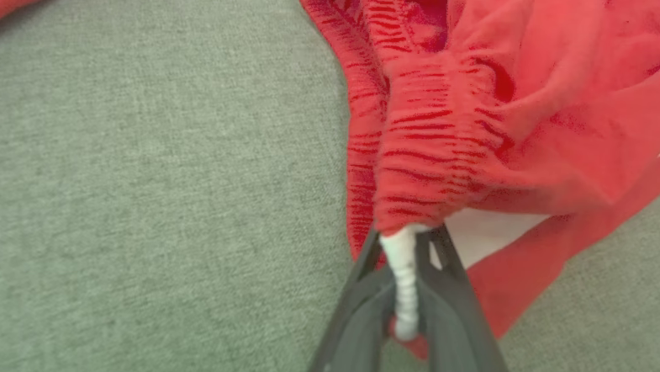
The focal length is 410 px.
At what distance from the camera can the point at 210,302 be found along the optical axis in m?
0.121

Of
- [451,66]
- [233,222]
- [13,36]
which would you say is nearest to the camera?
[451,66]

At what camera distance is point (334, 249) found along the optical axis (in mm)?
132

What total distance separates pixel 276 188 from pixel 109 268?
0.054 meters

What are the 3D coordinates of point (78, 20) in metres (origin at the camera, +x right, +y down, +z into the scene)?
(-0.108, -0.072, 0.197)

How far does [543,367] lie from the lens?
0.369 feet

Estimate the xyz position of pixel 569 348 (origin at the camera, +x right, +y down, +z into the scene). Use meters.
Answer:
(0.076, 0.052, 0.116)

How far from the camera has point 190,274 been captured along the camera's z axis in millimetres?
126

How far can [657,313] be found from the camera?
12.4 centimetres

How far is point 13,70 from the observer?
0.175m

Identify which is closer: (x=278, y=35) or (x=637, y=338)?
(x=637, y=338)

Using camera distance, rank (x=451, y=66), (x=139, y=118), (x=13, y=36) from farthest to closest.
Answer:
(x=13, y=36) → (x=139, y=118) → (x=451, y=66)

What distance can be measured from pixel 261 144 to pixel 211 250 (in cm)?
4.5

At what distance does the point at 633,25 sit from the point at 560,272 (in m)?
0.178

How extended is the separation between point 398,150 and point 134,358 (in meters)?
0.086

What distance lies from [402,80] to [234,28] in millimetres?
117

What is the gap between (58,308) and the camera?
0.119 m

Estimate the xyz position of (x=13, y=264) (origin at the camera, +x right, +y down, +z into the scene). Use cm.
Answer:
(-8.8, 2.2, 12.7)

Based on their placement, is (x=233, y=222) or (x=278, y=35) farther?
(x=278, y=35)

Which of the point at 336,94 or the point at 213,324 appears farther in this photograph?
the point at 336,94

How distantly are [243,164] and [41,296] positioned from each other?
6.8 centimetres

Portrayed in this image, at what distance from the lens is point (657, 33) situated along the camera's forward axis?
208mm

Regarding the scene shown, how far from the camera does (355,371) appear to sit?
0.063m
